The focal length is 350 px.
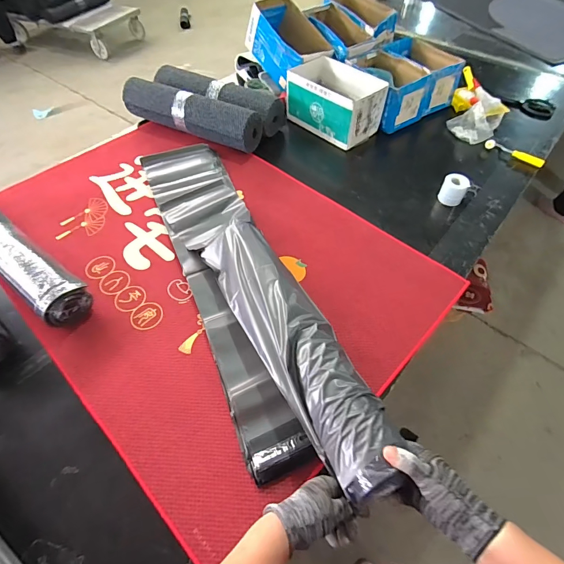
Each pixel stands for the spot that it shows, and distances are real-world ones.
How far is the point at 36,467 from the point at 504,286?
1953 mm

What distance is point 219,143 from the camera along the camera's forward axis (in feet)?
3.59

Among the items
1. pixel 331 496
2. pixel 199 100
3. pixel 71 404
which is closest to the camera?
pixel 331 496

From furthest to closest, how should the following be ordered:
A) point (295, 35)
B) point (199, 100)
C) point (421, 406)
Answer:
point (421, 406), point (295, 35), point (199, 100)

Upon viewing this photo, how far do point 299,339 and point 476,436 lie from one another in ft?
3.85

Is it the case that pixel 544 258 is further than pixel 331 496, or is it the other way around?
pixel 544 258

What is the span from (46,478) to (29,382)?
20.5 cm

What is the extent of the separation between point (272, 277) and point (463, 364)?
1.22 meters

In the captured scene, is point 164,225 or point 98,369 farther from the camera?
point 164,225

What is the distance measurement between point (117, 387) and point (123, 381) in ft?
0.05

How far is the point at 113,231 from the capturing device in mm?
931

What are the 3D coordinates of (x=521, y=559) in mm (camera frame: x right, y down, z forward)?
(256, 296, 371)

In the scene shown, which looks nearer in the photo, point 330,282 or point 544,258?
point 330,282

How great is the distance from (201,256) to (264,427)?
402 millimetres

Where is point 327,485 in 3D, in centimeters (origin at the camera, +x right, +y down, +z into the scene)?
(6.3, 28.4, 48.5)

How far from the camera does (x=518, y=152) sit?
1.08 m

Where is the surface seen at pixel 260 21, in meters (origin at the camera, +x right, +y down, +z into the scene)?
(-0.068, -0.821, 1.102)

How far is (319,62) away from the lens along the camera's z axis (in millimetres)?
1143

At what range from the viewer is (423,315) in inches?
30.35

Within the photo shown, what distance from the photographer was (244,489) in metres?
0.59

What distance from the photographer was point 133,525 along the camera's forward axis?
0.58 m

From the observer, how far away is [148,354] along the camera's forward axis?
2.434ft

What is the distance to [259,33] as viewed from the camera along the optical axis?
113.1 centimetres
